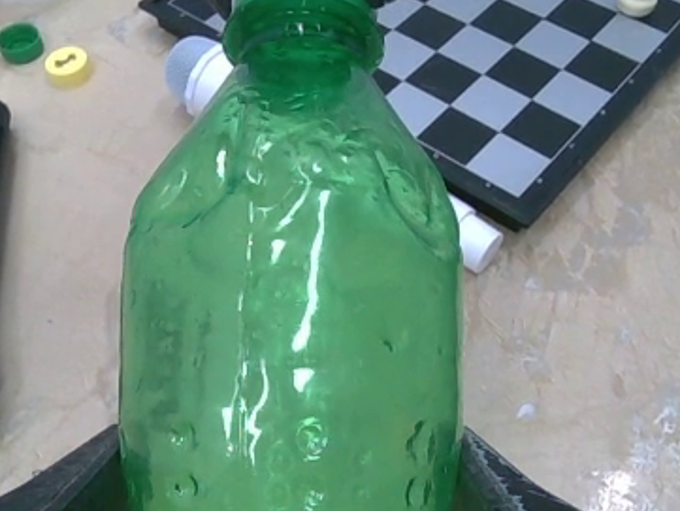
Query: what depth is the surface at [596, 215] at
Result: The surface at [596, 215] sits 0.428 meters from the camera.
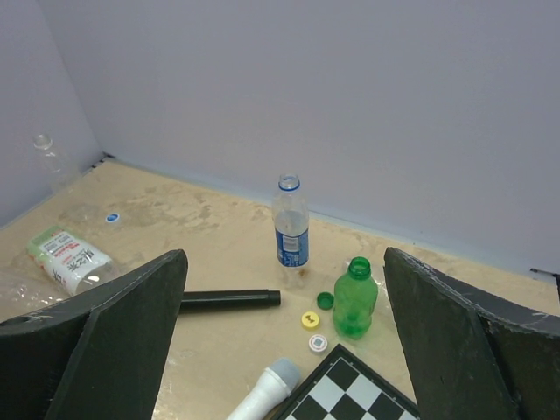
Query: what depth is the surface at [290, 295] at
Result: The surface at [290, 295] sits 0.615 meters from the camera.
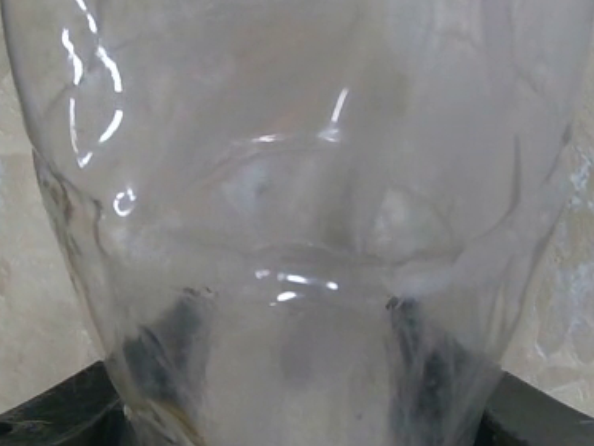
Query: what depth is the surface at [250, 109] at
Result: The surface at [250, 109] sits 0.232 meters from the camera.
